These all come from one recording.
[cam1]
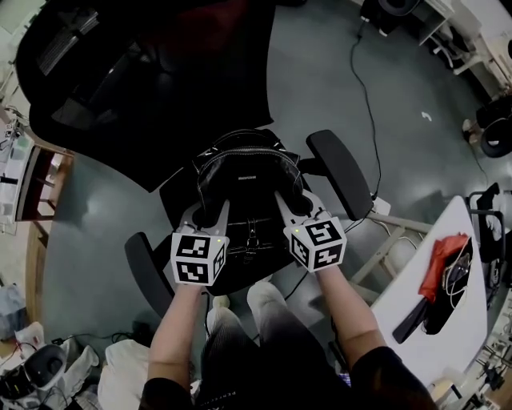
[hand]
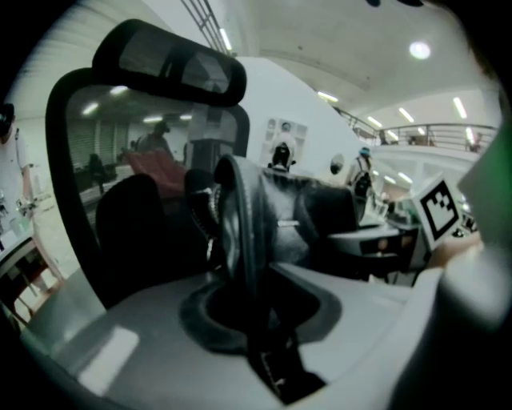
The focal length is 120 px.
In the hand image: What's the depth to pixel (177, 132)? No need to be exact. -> Approximately 0.2 metres.
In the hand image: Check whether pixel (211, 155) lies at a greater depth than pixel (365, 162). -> No.
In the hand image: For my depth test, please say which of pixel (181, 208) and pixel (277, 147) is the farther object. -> Pixel (277, 147).
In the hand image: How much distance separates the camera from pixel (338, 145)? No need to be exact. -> Approximately 2.4 metres.
